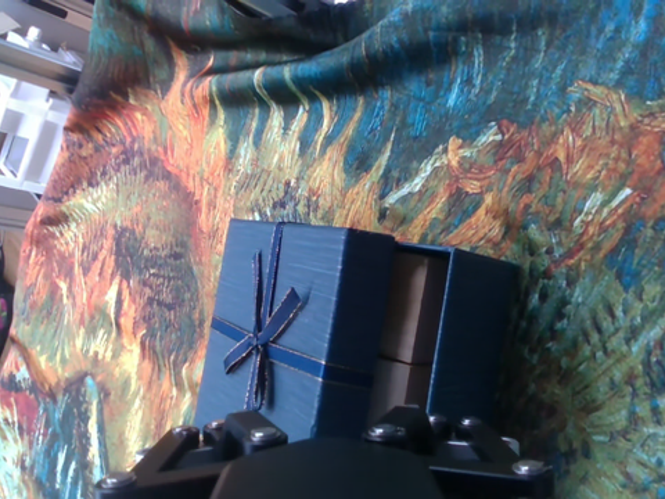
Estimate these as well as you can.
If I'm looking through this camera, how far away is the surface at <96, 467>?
0.626 m
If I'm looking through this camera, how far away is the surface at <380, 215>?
0.437 m
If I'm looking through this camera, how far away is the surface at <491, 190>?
0.384 m
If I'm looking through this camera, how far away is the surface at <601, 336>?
0.331 m
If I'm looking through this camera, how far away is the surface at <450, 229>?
0.399 m
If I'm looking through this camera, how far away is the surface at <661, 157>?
0.324 m
